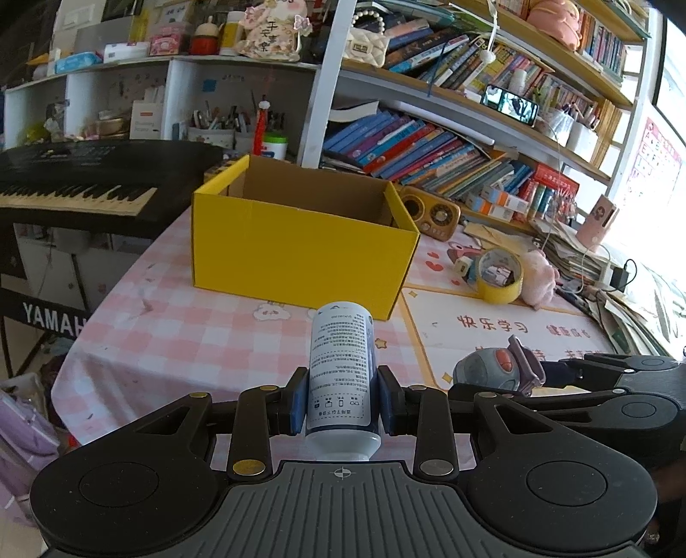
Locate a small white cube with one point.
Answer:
[462, 266]

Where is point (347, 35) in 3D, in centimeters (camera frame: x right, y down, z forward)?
(0.6, -57.8, 53.8)

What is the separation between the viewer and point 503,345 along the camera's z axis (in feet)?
1.33

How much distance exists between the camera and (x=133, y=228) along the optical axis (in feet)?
1.50

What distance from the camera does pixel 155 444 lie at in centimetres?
6.1

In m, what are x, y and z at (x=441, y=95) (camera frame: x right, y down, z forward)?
(0.239, -0.495, 0.651)

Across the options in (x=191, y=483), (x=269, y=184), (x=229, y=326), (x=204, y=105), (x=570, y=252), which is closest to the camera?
(x=191, y=483)

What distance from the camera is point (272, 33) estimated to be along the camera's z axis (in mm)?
516

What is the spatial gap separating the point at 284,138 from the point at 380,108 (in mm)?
267

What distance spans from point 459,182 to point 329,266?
2.256 feet

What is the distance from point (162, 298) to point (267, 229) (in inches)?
5.92

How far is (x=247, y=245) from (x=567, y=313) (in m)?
0.62

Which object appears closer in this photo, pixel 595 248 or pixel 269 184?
pixel 269 184

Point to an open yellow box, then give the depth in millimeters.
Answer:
(299, 253), 322 millimeters

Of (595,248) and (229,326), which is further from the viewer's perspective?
(595,248)

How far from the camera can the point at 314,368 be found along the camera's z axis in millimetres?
137

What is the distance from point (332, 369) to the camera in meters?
0.13

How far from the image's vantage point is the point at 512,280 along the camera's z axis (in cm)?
50.2

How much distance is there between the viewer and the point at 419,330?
1.282 ft
